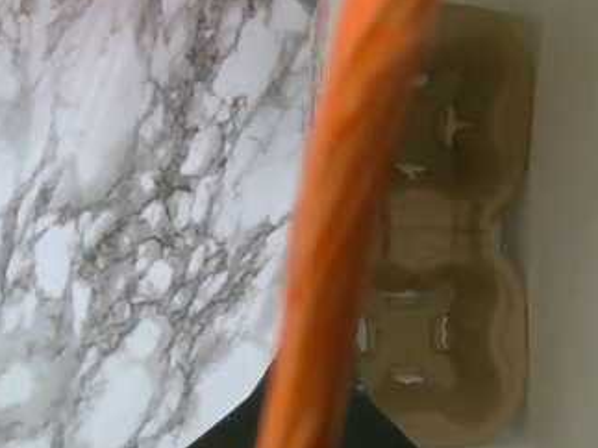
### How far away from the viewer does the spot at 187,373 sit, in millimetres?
~489mm

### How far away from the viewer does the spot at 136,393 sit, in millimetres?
~505mm

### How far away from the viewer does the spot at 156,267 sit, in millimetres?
~512mm

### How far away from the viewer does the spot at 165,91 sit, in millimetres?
~530mm

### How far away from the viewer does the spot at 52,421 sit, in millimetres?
~537mm

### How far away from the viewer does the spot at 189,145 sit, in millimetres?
~513mm

